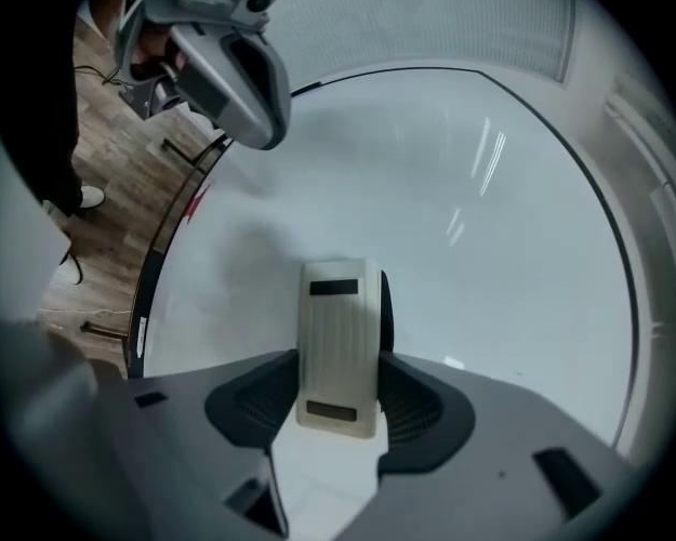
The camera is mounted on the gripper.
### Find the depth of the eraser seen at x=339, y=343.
Its depth is about 9 centimetres.

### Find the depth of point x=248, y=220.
Its depth is about 22 centimetres.

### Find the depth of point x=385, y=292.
Its depth is about 12 centimetres.

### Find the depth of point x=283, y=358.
Its depth is about 8 centimetres.

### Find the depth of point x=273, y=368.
Its depth is about 7 centimetres.

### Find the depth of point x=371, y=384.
Its depth is about 8 centimetres.

